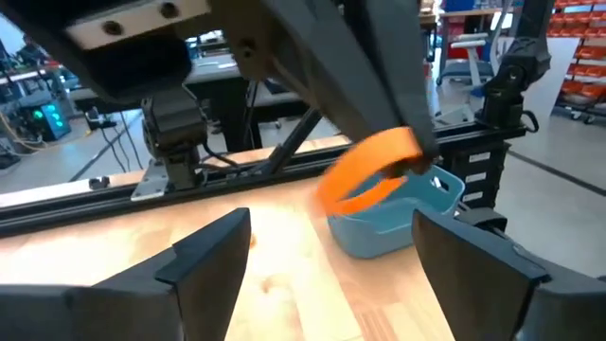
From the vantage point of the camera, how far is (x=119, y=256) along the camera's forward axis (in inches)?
15.12

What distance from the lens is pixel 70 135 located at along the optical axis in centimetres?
379.0

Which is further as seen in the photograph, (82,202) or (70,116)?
(70,116)

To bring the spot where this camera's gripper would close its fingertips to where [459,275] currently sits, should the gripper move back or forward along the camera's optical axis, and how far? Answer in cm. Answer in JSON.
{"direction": "back", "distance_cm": 2.9}

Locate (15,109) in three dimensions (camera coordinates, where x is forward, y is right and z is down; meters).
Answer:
(3.386, -3.232, -0.714)

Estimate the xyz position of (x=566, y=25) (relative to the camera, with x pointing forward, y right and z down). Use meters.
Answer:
(2.803, 2.410, -1.368)

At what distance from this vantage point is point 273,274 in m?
0.330

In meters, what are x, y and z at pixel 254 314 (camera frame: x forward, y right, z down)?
(0.286, -0.048, 0.131)

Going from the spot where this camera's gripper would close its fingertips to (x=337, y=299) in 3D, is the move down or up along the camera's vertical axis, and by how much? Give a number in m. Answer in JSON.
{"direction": "down", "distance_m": 0.101}

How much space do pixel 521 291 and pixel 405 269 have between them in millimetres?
274

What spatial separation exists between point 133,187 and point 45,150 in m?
4.020

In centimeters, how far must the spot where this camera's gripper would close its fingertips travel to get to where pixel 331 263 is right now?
24.0

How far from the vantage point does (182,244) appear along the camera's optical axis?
7.4cm

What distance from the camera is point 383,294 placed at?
0.291 m

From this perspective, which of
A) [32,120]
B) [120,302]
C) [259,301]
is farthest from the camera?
[32,120]

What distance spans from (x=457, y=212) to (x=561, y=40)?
3396 mm

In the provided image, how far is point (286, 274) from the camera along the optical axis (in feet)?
1.077

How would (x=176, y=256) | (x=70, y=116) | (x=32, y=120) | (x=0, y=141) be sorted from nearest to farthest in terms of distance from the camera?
(x=176, y=256) < (x=0, y=141) < (x=32, y=120) < (x=70, y=116)

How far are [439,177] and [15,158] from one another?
14.026 feet

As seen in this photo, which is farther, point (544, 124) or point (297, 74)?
point (544, 124)

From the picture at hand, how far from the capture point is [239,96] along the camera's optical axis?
789 mm

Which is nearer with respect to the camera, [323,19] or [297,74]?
[323,19]

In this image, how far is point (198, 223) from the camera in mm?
433

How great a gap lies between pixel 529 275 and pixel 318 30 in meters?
0.071

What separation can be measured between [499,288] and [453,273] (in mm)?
18

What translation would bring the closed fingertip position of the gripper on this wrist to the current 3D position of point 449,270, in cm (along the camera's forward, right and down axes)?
(-2.4, 3.0, 0.8)

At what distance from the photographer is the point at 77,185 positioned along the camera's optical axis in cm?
57.3
